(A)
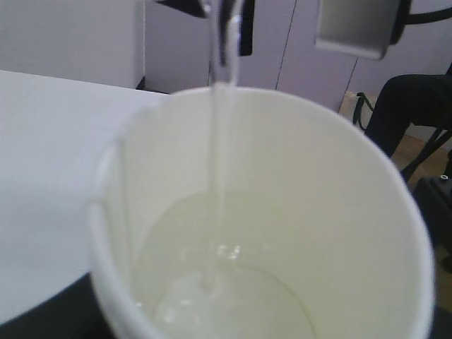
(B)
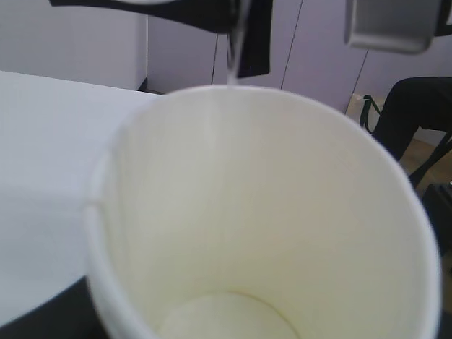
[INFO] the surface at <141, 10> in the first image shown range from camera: 157.7 cm
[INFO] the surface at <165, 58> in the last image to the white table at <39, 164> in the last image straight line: 160.6 cm
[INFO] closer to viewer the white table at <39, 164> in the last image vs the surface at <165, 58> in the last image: the white table at <39, 164> in the last image
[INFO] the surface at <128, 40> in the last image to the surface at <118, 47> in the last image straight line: 11.9 cm
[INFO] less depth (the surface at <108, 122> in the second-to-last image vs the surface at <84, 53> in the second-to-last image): the surface at <108, 122> in the second-to-last image
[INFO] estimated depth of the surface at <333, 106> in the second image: 201.1 cm
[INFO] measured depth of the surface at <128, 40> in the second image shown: 143.4 cm
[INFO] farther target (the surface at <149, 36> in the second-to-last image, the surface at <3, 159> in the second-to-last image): the surface at <149, 36> in the second-to-last image
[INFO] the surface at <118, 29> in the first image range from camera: 132.2 cm
